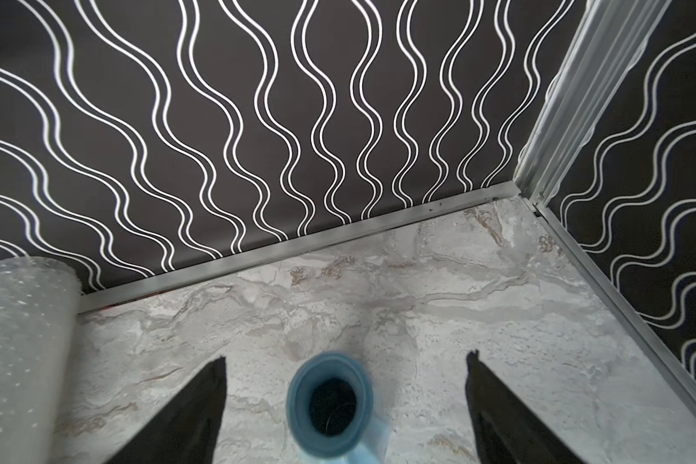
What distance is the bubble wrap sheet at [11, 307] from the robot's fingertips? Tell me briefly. Around 31.6cm to the bubble wrap sheet.
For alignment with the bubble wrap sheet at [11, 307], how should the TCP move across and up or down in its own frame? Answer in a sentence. The gripper should go 28.2cm left and 8.2cm down.
